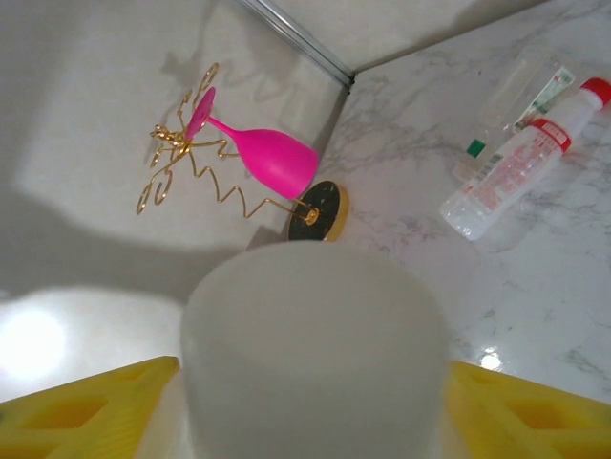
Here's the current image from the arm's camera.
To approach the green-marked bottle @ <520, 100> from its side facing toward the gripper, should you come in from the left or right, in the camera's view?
left
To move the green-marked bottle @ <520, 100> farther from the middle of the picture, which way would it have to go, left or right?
right
